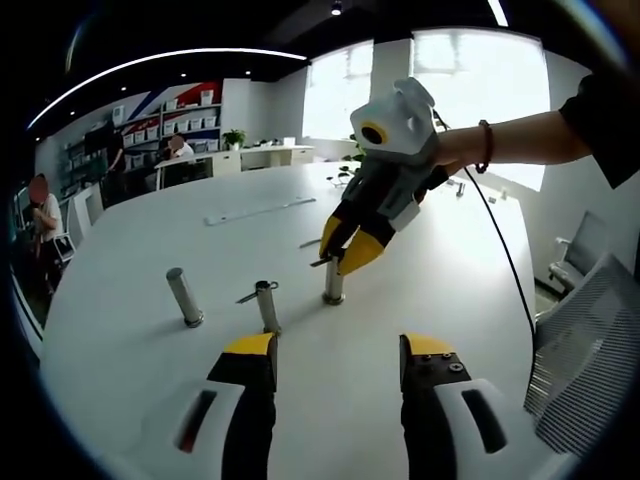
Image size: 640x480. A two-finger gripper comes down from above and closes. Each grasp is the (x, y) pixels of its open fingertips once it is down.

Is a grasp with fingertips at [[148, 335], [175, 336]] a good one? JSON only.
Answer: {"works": false, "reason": "misses"}

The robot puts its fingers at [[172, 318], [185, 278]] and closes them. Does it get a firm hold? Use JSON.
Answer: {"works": true}

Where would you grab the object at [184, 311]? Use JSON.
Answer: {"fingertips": [[167, 304], [201, 289]]}

